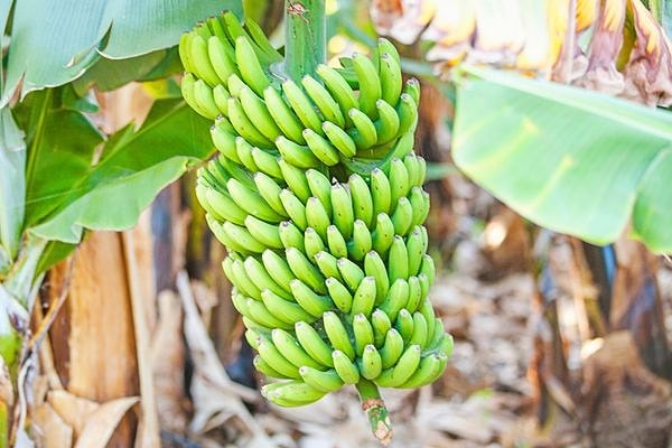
Q: I'd like to know which is nearer the camera: the unripe banana at pixel <367, 84> or the green banana leaf at pixel <113, 166>. Tell me briefly.
A: Closer: the unripe banana
Q: How long is the banana bunch at pixel <317, 212> in metres? Tell me briefly.
A: It's about 0.74 metres long.
Q: Determine whether the unripe banana at pixel <367, 84> is wider than 0.06 metres.
A: Nope.
Q: Looking at the banana bunch at pixel <317, 212>, how wide is it in metres? Tell me briefly.
A: Around 0.41 metres, I'd say.
Q: For the green banana leaf at pixel <113, 166>, is its width over 0.2 metres?
A: Yep.
Q: Measure the straight-line distance from the unripe banana at pixel <367, 84> to the banana bunch at pixel <317, 212>. (in metres) Tell me briefly.
A: I get 0.28 metres.
